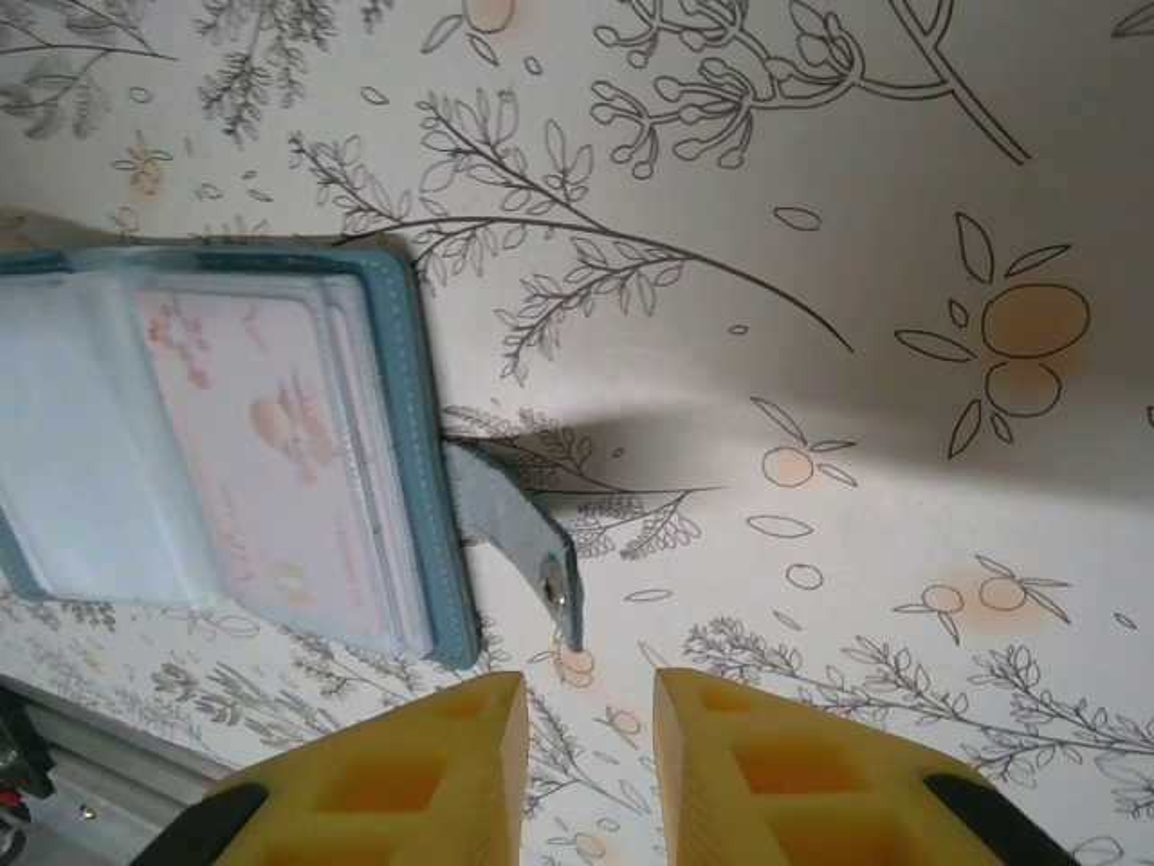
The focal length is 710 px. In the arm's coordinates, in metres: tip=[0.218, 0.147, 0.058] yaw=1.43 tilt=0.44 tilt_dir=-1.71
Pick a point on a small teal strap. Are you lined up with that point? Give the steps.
Small teal strap: pixel (494, 509)
Going straight down, the gripper lands at: (698, 518)
Gap right in the image ≈ -0.042 m
Gap up in the image ≈ -0.005 m
Image right, in the arm's axes = (cos(yaw), sin(yaw)) = (cos(1.43), sin(1.43)) = (0.140, 0.990)
Image up, in the arm's axes = (-sin(yaw), cos(yaw)) = (-0.990, 0.140)
Move = gap right × image right + gap up × image up = -0.042 × (0.140, 0.990) + (-0.005) × (-0.990, 0.140) = (-0.001, -0.042) m
Target = tip + move = (0.218, 0.147) + (-0.001, -0.042) = (0.217, 0.105) m
Distance to move = √((-0.001)² + (-0.042)²) = 0.042 m
Lined up (within 0.02 m)? 0.042 ≥ 0.02, so no
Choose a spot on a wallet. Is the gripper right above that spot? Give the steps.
Wallet: pixel (222, 432)
Going straight down, the gripper lands at: (698, 518)
Gap right in the image ≈ -0.112 m
Gap up in the image ≈ 0.003 m
Image right, in the arm's axes = (cos(yaw), sin(yaw)) = (cos(1.43), sin(1.43)) = (0.140, 0.990)
Image up, in the arm's axes = (-sin(yaw), cos(yaw)) = (-0.990, 0.140)
Move = gap right × image right + gap up × image up = -0.112 × (0.140, 0.990) + 0.003 × (-0.990, 0.140) = (-0.019, -0.110) m
Target = tip + move = (0.218, 0.147) + (-0.019, -0.110) = (0.199, 0.037) m
Distance to move = √((-0.019)² + (-0.110)²) = 0.112 m
Lined up (within 0.02 m)? 0.112 ≥ 0.02, so no
